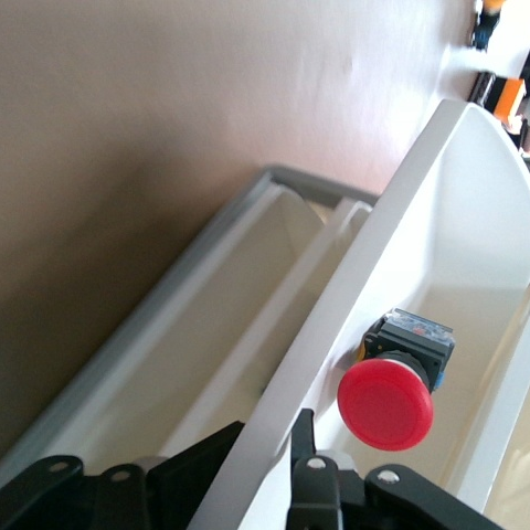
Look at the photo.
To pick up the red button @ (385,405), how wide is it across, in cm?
About 3.8cm
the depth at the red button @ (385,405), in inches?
About 6.8in
